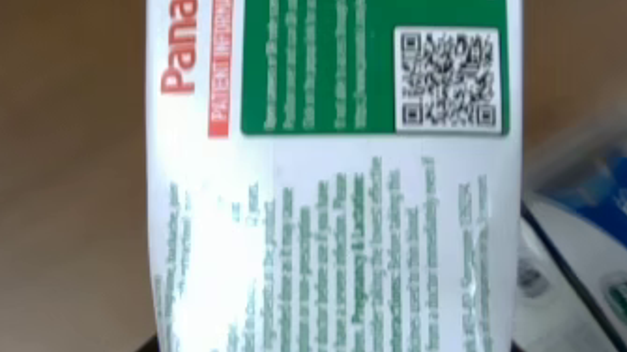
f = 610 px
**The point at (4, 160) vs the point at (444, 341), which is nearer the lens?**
the point at (444, 341)

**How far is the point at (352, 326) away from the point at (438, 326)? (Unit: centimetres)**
1.0 centimeters

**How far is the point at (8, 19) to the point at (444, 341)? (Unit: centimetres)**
36.8 centimeters

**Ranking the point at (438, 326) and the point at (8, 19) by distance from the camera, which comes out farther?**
the point at (8, 19)

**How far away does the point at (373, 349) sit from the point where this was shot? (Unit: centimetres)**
7.2 centimeters

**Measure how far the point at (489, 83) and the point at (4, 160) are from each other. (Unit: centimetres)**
32.4 centimeters

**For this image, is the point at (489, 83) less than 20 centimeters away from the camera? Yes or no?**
yes

